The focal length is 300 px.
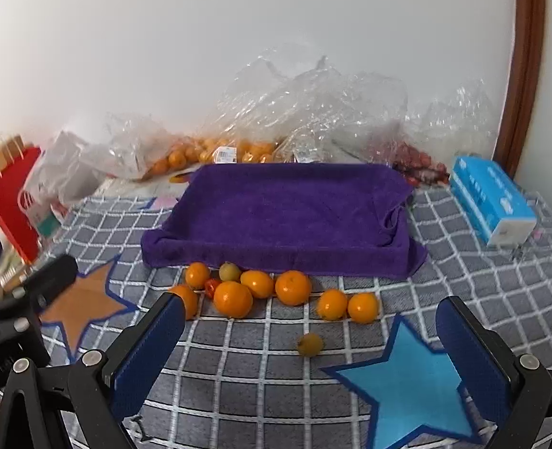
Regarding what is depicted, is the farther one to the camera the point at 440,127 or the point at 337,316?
the point at 440,127

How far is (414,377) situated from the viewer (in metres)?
0.24

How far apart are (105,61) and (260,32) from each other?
1.298 feet

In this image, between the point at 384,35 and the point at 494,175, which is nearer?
the point at 494,175

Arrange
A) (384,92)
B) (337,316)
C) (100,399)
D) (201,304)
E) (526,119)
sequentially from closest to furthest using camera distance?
(100,399) → (337,316) → (201,304) → (384,92) → (526,119)

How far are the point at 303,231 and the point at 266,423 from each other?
263mm

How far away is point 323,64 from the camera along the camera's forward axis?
53.1cm

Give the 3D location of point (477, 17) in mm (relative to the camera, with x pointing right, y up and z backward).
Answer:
(407, 437, -395)

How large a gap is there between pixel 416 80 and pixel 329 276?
18.15 inches

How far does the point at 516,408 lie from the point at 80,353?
0.40 metres

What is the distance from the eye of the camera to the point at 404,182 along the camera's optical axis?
0.44 metres

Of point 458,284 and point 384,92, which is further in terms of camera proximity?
point 384,92

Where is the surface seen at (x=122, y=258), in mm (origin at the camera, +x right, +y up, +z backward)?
(-240, -53, -414)

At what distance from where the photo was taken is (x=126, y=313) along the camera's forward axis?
33.1 cm

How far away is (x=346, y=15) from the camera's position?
45.8 cm

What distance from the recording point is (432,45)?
0.46 m

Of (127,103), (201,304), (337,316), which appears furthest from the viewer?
(127,103)

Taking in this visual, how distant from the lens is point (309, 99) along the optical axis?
50.4cm

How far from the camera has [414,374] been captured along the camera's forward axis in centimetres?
23.9

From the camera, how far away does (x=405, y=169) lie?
0.48 m

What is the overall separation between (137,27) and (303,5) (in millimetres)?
370

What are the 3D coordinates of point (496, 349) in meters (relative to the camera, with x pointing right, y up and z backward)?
(0.063, -0.038, -0.064)

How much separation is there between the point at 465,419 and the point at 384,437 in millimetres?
81
